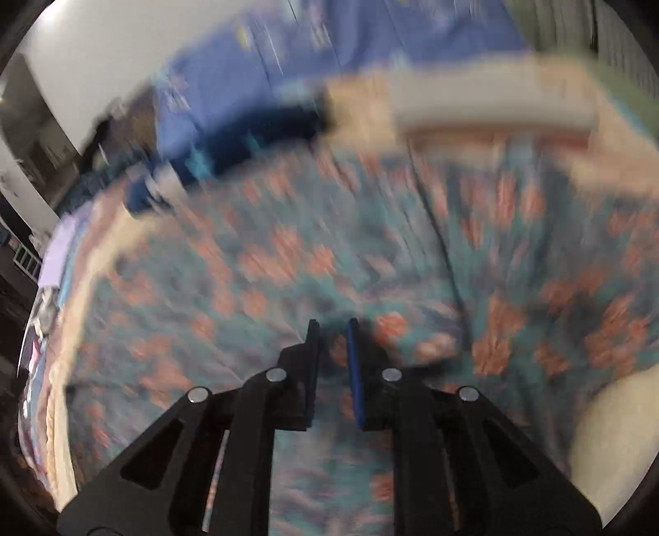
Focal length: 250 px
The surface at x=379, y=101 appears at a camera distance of 13.8 inches.
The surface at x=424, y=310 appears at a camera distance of 4.4 inches.
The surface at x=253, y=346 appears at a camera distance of 5.0 inches.
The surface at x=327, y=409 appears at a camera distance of 3.9 inches.
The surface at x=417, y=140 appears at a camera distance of 7.2 inches.
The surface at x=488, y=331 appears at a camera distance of 3.7 inches.
